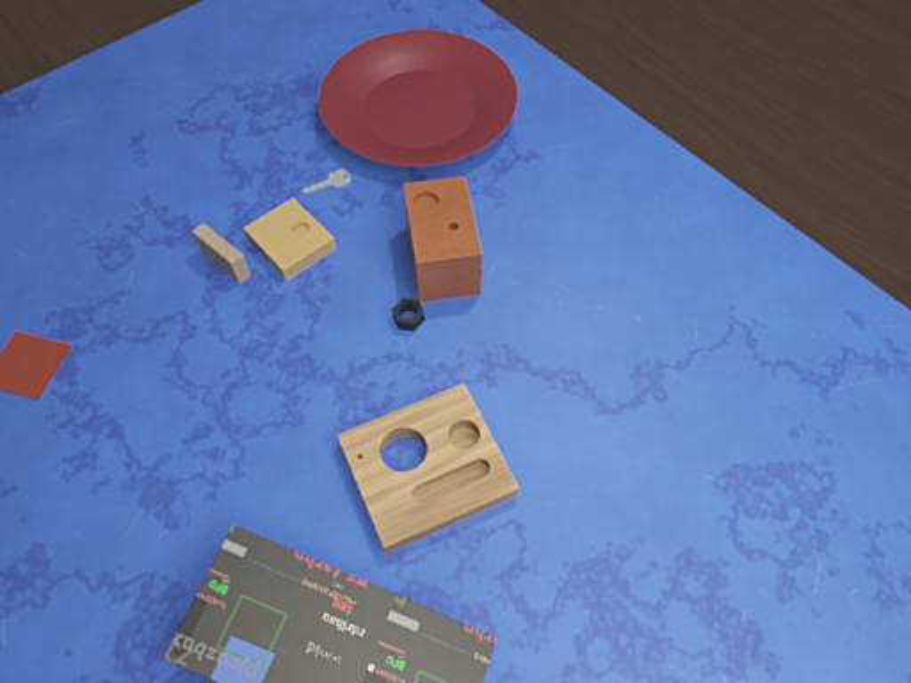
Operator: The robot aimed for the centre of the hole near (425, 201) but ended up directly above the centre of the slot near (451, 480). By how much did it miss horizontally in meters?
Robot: 0.248
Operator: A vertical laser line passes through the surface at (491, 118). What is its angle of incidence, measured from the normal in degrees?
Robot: 26
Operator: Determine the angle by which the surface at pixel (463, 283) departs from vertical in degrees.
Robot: 0
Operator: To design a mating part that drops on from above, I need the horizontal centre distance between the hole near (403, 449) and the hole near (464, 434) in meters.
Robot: 0.050
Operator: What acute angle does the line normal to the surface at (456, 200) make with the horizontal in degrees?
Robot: 90
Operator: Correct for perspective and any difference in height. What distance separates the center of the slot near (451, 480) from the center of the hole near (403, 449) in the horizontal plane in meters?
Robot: 0.046
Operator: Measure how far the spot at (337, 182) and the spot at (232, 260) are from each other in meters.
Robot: 0.149
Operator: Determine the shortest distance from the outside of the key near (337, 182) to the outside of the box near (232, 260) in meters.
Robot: 0.102
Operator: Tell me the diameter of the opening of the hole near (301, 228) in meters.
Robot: 0.016
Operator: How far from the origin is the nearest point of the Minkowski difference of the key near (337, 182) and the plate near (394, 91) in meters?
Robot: 0.023
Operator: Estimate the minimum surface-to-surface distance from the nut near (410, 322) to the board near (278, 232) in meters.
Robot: 0.095
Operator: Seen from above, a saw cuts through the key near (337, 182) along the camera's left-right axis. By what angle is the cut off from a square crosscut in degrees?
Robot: 66
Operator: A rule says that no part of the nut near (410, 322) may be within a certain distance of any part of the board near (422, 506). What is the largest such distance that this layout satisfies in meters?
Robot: 0.074
